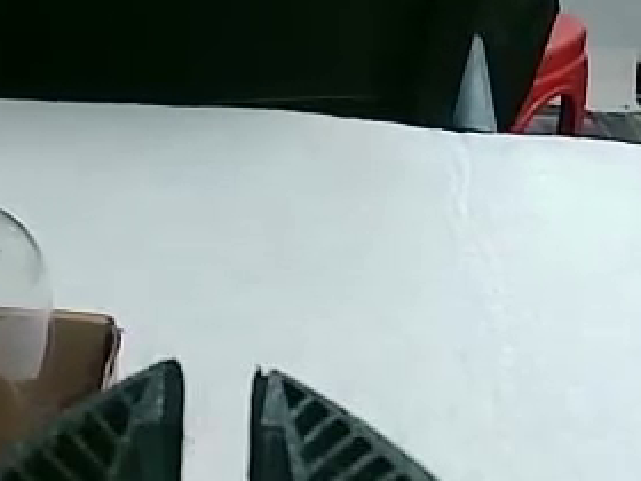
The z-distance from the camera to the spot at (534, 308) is 0.380 m.
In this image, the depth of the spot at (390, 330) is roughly 0.361 m.
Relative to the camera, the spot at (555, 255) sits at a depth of 0.411 m.
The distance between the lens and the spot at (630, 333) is 0.374 m.
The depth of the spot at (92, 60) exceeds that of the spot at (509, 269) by 0.278 m.
